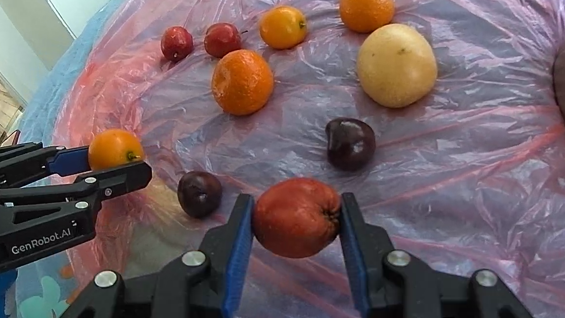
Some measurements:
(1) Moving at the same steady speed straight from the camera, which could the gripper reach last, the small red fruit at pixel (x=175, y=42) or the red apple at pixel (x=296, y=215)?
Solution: the small red fruit
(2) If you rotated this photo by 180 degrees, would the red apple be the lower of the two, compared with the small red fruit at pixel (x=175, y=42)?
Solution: no
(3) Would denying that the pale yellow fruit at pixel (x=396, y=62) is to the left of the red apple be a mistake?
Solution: no
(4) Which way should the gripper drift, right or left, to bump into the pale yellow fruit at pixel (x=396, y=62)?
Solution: right
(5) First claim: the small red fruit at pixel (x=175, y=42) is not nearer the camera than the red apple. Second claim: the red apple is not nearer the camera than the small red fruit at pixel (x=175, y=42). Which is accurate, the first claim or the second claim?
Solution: the first claim
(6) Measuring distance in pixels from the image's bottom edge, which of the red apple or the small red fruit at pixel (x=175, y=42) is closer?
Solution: the red apple
